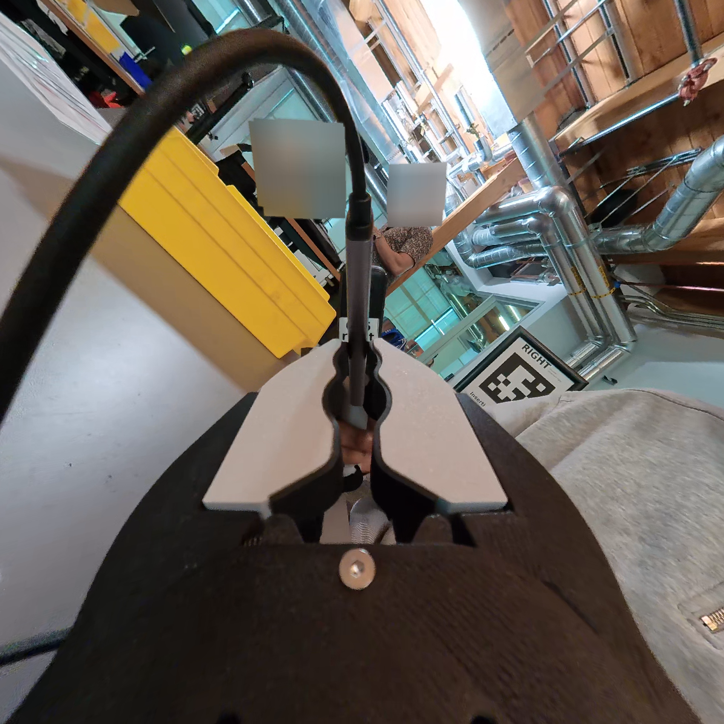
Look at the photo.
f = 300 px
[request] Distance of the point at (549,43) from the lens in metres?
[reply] 2.48
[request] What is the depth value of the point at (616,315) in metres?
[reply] 2.64
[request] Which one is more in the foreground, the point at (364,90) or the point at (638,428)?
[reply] point at (638,428)
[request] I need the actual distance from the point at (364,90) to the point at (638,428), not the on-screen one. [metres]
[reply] 5.36
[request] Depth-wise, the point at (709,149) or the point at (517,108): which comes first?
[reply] point at (709,149)
